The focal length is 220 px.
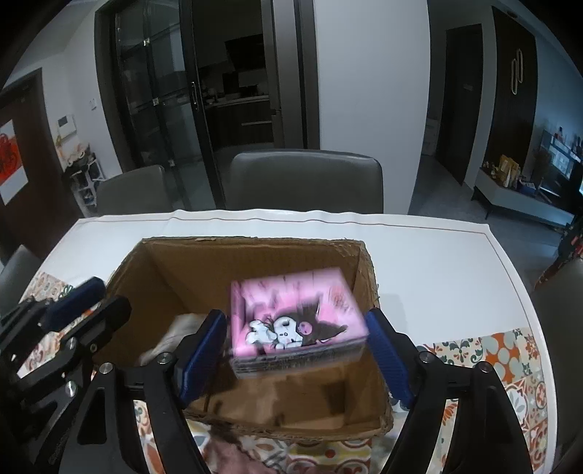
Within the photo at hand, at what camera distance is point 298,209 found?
0.508 m

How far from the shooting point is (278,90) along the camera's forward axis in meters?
1.132

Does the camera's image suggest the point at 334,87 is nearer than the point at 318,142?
Yes

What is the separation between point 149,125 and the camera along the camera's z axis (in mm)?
1198

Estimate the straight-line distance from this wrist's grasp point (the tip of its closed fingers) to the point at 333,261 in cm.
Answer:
7.8

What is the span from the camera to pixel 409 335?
261 millimetres

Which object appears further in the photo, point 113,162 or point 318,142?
point 113,162

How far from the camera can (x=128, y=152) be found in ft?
4.299

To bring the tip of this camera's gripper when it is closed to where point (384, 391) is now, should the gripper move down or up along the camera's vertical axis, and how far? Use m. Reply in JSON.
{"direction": "down", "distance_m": 0.038}

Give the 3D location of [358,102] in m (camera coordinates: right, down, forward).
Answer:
(0.321, -0.751, 0.924)

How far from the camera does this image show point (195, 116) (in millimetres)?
1127

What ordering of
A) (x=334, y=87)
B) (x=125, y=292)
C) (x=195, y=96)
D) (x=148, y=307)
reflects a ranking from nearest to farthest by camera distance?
(x=125, y=292) → (x=148, y=307) → (x=334, y=87) → (x=195, y=96)

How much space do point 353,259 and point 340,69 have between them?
110.1cm

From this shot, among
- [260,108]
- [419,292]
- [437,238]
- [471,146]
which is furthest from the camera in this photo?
[260,108]

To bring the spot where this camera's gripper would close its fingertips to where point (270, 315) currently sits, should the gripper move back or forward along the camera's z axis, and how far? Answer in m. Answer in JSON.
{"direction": "back", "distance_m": 0.025}

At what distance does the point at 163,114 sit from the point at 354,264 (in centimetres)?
165.2

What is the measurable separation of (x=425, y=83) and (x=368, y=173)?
2.982 feet

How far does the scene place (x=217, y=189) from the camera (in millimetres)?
1526

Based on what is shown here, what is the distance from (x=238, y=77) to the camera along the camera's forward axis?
8.502ft

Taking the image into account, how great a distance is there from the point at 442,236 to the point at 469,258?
7.7 cm

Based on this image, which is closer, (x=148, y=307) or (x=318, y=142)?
(x=148, y=307)

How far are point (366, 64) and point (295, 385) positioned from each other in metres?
1.237

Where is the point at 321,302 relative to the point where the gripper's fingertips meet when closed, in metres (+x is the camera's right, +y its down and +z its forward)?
(0.012, -0.011, -0.021)

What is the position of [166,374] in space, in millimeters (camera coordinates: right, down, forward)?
(-45, 43, 60)

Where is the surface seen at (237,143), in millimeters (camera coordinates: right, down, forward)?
(-851, -1597, 3003)

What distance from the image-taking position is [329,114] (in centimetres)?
99.7

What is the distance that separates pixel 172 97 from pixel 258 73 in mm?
2184
